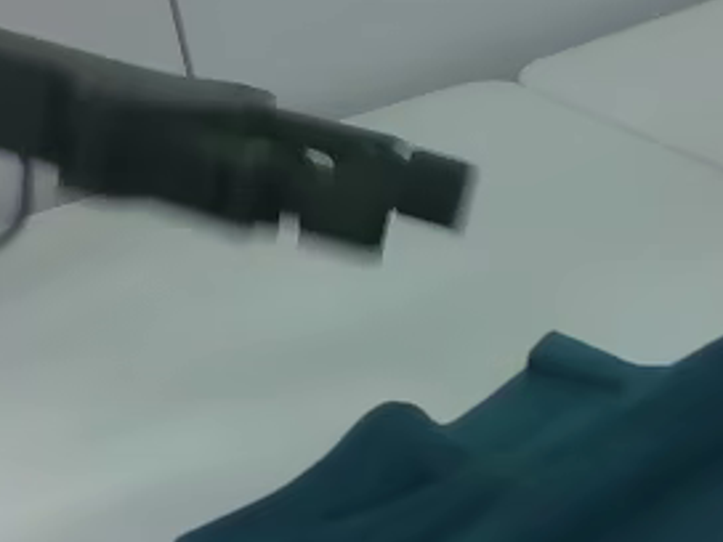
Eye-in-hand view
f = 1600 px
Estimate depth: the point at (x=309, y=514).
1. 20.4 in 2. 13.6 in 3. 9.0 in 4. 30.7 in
1. 20.4 in
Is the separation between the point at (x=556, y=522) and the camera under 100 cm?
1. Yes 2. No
1. Yes
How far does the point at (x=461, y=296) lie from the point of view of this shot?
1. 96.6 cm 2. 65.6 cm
2. 65.6 cm
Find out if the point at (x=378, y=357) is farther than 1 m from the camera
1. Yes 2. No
2. No
